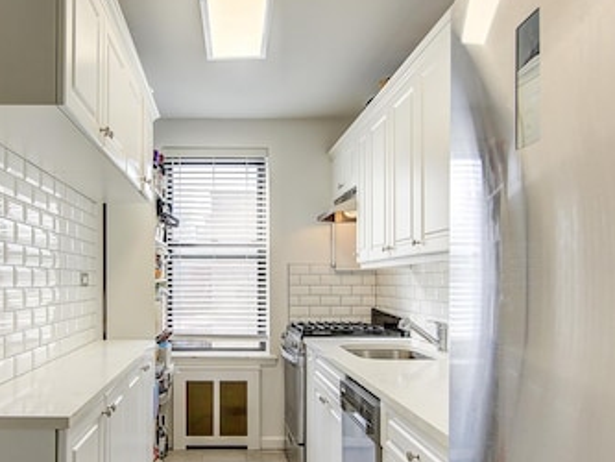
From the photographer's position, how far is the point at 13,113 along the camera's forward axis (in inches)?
59.9

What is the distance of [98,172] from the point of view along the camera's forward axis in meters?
2.29

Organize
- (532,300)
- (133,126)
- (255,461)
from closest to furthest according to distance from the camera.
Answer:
(532,300) → (133,126) → (255,461)

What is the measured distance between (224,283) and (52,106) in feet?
9.91

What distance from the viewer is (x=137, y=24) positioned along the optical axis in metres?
2.78

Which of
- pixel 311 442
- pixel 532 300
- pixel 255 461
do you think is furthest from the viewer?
pixel 255 461

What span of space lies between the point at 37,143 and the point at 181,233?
250cm

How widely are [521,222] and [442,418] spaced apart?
2.61 ft

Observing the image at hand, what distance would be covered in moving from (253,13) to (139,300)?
1802 millimetres

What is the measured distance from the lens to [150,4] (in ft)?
8.52

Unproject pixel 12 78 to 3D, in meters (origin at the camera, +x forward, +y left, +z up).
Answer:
(1.43, 0.83, 0.43)

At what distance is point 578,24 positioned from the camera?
0.68m

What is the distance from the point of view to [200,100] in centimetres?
392

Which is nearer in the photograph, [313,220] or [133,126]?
[133,126]

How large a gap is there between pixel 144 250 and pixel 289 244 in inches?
53.8

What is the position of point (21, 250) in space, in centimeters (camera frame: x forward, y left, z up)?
(196, 113, -7)

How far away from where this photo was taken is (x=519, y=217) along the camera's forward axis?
79 centimetres

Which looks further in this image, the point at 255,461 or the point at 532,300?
the point at 255,461

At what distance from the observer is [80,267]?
283 cm

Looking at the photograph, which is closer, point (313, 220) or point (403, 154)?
point (403, 154)

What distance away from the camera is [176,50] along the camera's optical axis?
310 centimetres

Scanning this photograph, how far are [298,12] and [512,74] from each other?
2.15 metres

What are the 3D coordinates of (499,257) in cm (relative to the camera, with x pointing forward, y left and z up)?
(84, -27, -4)
